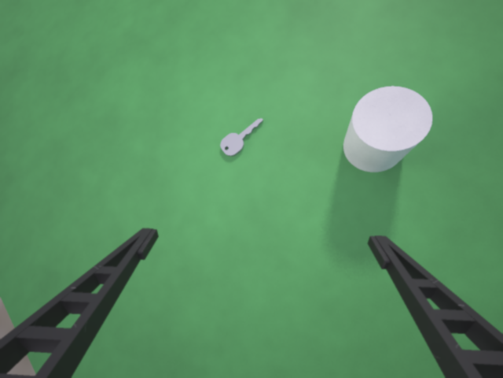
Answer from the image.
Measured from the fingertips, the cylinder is 10.7 centimetres away.
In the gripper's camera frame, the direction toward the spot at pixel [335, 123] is up.
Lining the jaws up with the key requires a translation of 2.4 centimetres left and 0.3 centimetres up.
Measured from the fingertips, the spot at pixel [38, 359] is 26.9 centimetres away.
